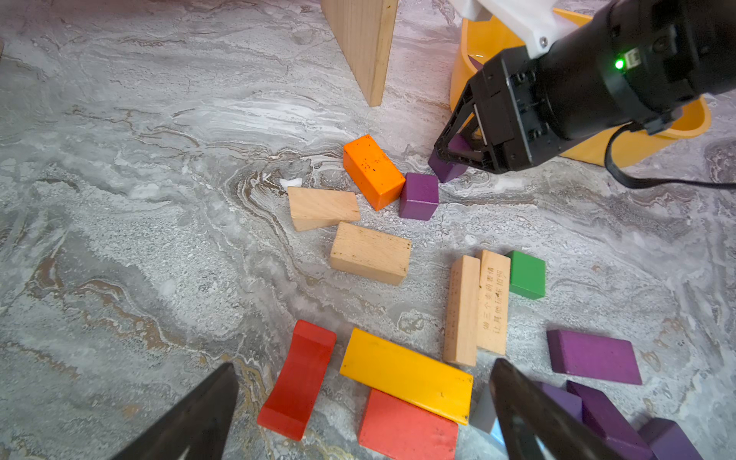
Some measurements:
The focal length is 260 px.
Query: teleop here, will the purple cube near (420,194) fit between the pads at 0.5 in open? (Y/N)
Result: N.
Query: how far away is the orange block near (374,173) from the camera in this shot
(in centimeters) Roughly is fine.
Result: Close to 23 cm.
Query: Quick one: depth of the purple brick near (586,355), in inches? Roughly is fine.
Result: Close to 8 in.
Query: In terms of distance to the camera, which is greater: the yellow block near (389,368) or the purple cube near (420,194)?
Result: The purple cube is further away.
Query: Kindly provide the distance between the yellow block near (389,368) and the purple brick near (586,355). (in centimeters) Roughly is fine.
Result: Somewhere around 15 cm.
